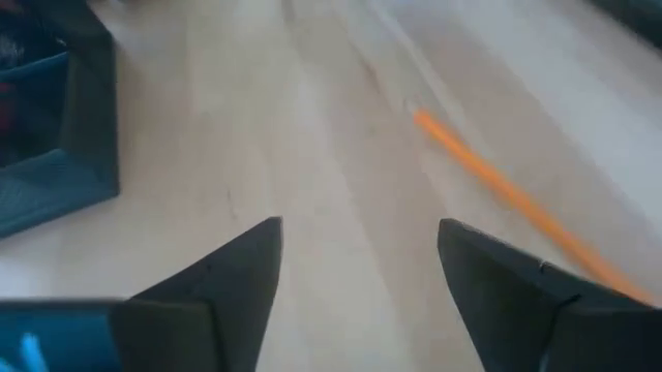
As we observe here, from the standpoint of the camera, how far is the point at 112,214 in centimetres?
22.3

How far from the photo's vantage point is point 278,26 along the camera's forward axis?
31.8cm

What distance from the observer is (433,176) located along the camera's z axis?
0.21 m

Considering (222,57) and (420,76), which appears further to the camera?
(222,57)

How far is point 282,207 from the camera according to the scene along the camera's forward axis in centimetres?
21.1

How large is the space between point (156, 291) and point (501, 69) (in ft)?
0.89

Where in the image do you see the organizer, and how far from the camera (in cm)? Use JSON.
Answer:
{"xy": [71, 155], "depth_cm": 19.3}

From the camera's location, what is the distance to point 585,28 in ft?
0.87

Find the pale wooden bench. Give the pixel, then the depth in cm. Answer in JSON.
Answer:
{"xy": [309, 134], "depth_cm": 24.0}

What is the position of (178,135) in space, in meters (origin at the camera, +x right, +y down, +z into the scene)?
(-0.116, -0.038, 0.255)

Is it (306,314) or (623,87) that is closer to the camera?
(306,314)

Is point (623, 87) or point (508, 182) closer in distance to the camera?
point (508, 182)

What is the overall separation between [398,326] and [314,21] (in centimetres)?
27.4

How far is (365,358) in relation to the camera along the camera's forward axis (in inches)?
6.32

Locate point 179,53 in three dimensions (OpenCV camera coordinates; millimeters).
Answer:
(-142, -125, 314)

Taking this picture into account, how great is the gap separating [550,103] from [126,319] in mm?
269

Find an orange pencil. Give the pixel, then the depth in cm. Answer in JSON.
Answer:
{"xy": [508, 196], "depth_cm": 19.6}

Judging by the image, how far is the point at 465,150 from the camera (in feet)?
0.71

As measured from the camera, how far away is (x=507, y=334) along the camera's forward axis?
73 mm

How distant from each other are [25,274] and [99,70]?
166 millimetres
